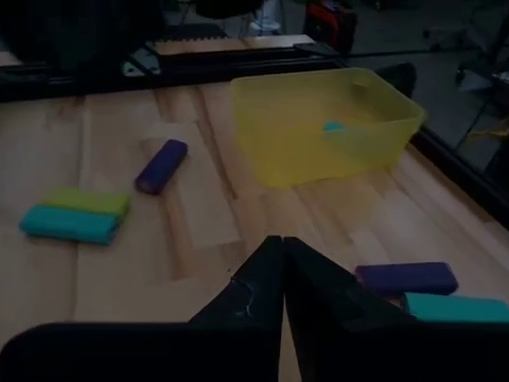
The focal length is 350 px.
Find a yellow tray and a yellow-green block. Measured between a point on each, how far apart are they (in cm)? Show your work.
Yellow tray: pixel (337, 109), depth ≈ 44.9 cm
Yellow-green block: pixel (69, 197), depth ≈ 30.6 cm
Offset across the image ≈ 29.8 cm
Depth offset = 44.9 − 30.6 = 14.3 cm
Total distance = √(offset across the image² + depth offset²) = √(29.8² + 14.3²) = 33.1 cm
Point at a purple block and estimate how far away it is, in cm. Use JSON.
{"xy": [152, 180], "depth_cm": 33.3}
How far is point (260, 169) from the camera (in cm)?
34.7
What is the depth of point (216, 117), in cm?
45.1
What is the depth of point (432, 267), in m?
0.273
